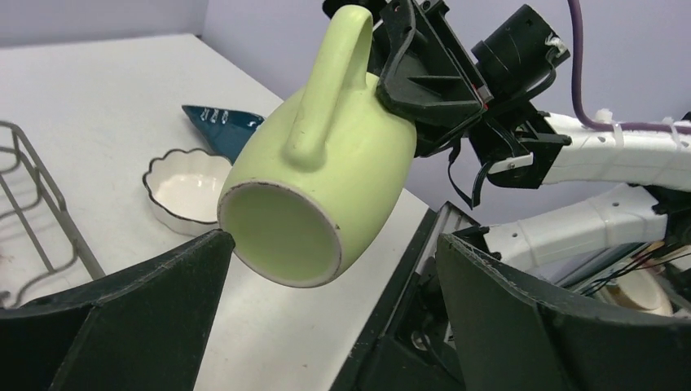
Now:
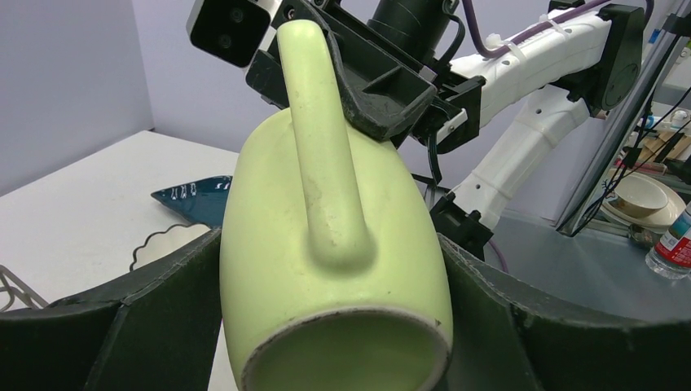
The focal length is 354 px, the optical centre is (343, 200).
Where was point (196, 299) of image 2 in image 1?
on the gripper
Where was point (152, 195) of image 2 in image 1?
[183, 107]
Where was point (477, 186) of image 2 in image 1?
[514, 235]
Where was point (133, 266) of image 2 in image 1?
[146, 176]
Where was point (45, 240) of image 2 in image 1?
[62, 112]
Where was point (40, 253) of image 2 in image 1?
[54, 124]
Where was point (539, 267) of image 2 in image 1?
hidden
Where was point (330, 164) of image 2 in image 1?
moved
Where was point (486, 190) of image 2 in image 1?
[519, 241]
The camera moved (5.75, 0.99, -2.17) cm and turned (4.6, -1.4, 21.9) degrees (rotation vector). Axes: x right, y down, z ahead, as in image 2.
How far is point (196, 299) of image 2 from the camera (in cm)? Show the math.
Same point in image 1: it moves with the camera, so can't triangulate
Estimated depth ≈ 10.9 cm
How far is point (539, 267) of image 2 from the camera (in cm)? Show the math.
Same point in image 1: hidden, so can't triangulate
Estimated depth ≈ 63.8 cm
